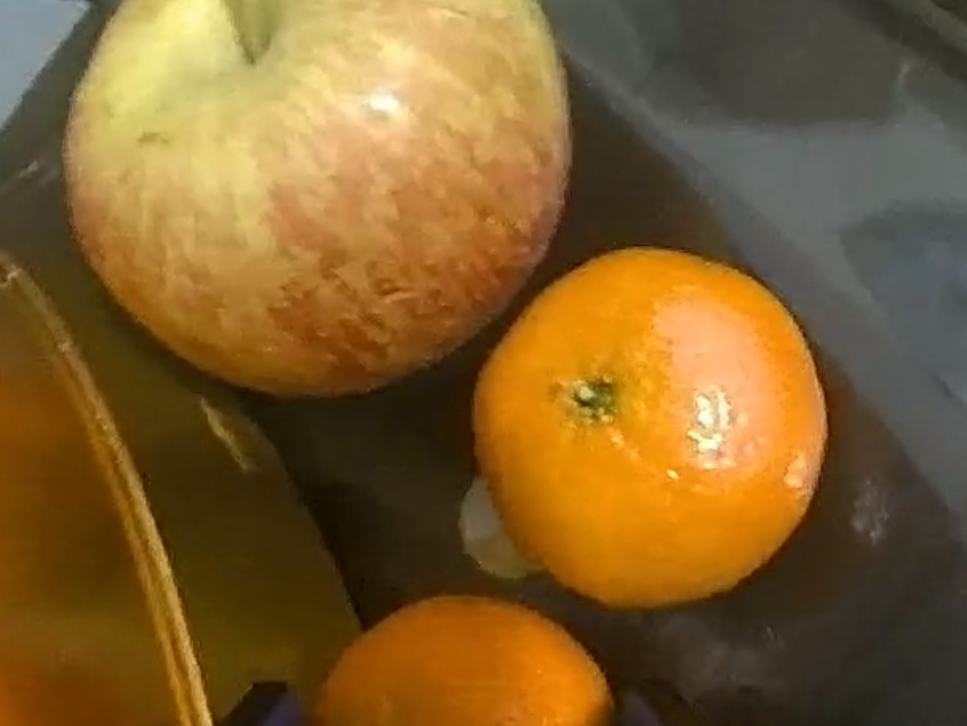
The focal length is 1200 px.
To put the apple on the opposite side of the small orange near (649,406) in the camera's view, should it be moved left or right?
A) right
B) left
A

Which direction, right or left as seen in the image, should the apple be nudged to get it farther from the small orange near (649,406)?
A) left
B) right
A

